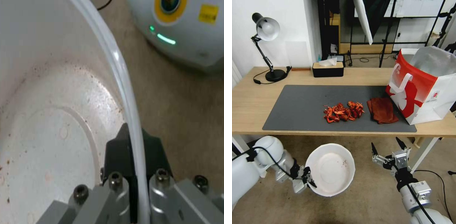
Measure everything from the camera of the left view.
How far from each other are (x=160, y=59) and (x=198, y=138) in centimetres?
27.3

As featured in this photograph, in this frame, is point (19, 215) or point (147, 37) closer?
point (19, 215)

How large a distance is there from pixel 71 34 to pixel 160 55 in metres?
0.620

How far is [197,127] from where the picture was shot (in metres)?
0.638

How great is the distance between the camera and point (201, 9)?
0.443 metres

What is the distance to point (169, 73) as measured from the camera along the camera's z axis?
0.703 meters

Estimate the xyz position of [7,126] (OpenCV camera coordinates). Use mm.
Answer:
(-120, 12, 207)

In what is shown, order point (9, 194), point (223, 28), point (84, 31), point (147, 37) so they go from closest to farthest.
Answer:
1. point (84, 31)
2. point (9, 194)
3. point (223, 28)
4. point (147, 37)

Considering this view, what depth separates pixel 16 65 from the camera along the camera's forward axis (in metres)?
0.194

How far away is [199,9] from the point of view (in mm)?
445

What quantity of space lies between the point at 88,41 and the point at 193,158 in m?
0.602

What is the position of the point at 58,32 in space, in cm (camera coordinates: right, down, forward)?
(-4.9, -5.4, 16.7)

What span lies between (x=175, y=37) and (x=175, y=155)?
333 mm

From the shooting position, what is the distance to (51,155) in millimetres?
187

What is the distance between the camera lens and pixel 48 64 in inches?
7.70

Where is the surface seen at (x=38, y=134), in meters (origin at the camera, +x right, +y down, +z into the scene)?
(-0.079, 0.018, 0.195)

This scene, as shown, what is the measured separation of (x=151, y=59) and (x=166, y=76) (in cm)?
8.4

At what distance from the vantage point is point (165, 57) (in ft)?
2.342

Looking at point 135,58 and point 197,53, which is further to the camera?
point 135,58

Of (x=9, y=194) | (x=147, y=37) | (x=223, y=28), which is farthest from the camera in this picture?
(x=147, y=37)

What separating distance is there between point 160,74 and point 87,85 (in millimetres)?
586

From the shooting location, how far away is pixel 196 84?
25.69 inches

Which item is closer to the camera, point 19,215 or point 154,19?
point 19,215
